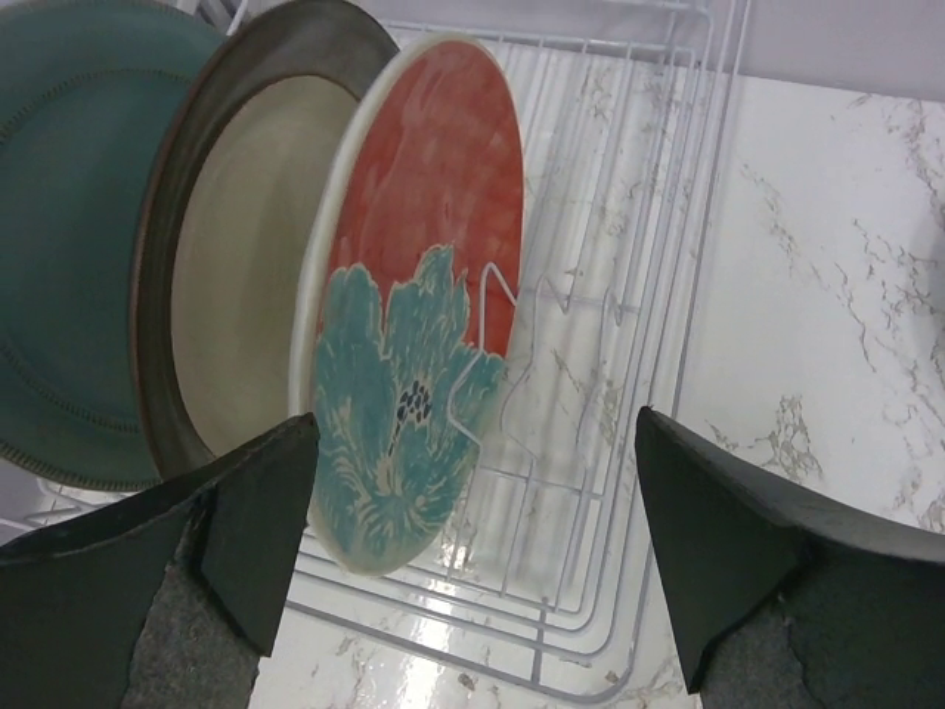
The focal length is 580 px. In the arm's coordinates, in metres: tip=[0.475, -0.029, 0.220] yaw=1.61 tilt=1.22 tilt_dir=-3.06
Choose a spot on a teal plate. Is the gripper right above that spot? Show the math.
Teal plate: at (96, 73)
Where the gripper would land: (518, 501)
Error right in the picture ~ -0.159 m
Error up in the picture ~ 0.154 m
Picture right, in the arm's axes = (cos(yaw), sin(yaw)) = (cos(1.61), sin(1.61)) = (-0.039, 0.999)
Picture up, in the arm's axes = (-sin(yaw), cos(yaw)) = (-0.999, -0.039)
Move = error right * picture right + error up * picture up = -0.159 * (-0.039, 0.999) + 0.154 * (-0.999, -0.039) = (-0.148, -0.165) m
Goal = tip + move = (0.475, -0.029) + (-0.148, -0.165) = (0.327, -0.194) m
Distance to move = sqrt((-0.148)**2 + (-0.165)**2) = 0.222 m
Lined up (within 0.02 m)? 0.222 >= 0.02, so no
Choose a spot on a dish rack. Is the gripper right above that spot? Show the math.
Dish rack: at (526, 591)
Where the gripper would land: (518, 501)
Error right in the picture ~ 0.003 m
Error up in the picture ~ -0.050 m
Picture right, in the arm's axes = (cos(yaw), sin(yaw)) = (cos(1.61), sin(1.61)) = (-0.039, 0.999)
Picture up, in the arm's axes = (-sin(yaw), cos(yaw)) = (-0.999, -0.039)
Move = error right * picture right + error up * picture up = 0.003 * (-0.039, 0.999) + (-0.050) * (-0.999, -0.039) = (0.050, 0.005) m
Goal = tip + move = (0.475, -0.029) + (0.050, 0.005) = (0.525, -0.024) m
Distance to move = sqrt(0.050**2 + 0.005**2) = 0.050 m
Lined up (within 0.02 m)? 0.050 >= 0.02, so no
